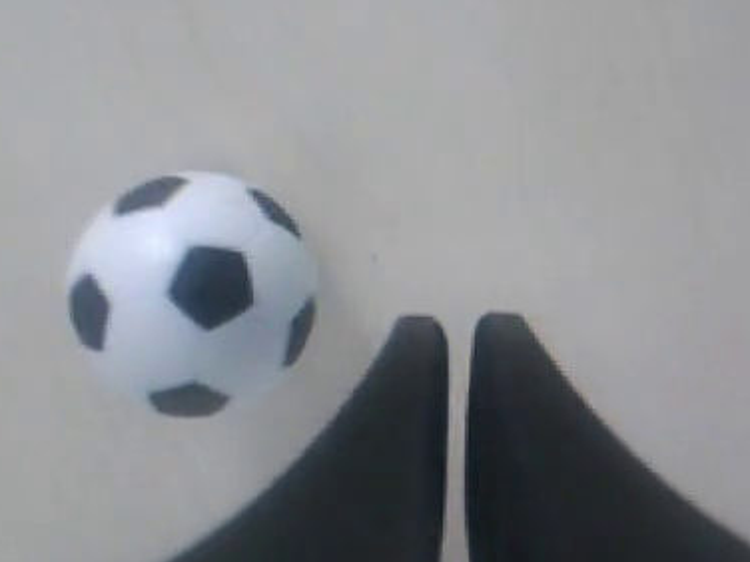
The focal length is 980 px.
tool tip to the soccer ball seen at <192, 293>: 40mm
